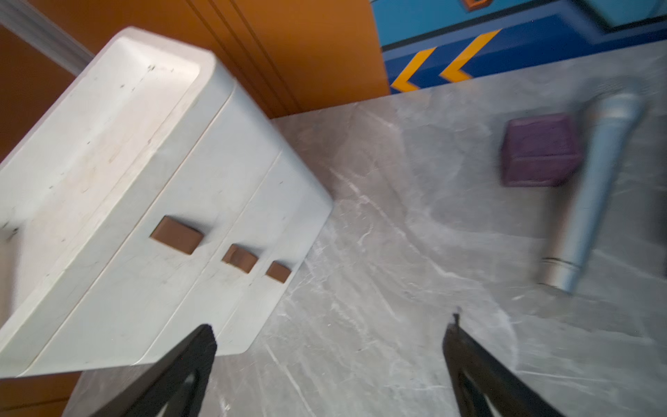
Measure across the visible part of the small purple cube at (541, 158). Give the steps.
True size: about 7.6 cm
Edge pixels: (540, 116), (542, 186)
Size in the image = sqrt((542 - 540)^2 + (186 - 116)^2) = 70 px
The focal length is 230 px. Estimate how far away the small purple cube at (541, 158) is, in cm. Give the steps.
Distance from the camera = focal length * true size / size in the image = 230 * 7.6 / 70 = 25.0 cm
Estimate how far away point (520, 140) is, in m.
0.258
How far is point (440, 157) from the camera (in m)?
0.345
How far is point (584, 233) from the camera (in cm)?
22.6
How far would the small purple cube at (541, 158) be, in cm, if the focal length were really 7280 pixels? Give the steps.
Distance from the camera = focal length * true size / size in the image = 7280 * 7.6 / 70 = 790.4 cm
